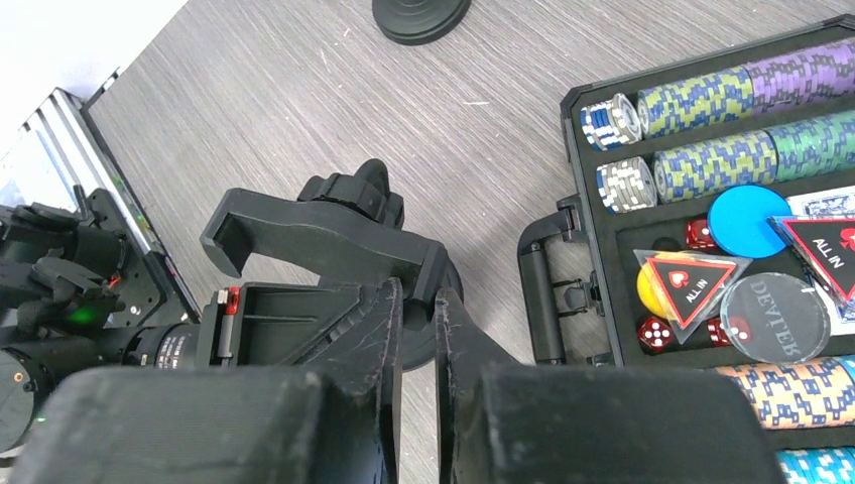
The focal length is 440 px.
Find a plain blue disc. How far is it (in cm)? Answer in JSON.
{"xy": [743, 207], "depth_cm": 29.2}
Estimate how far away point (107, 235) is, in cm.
51.1
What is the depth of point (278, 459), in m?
0.035
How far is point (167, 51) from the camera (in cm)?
58.9
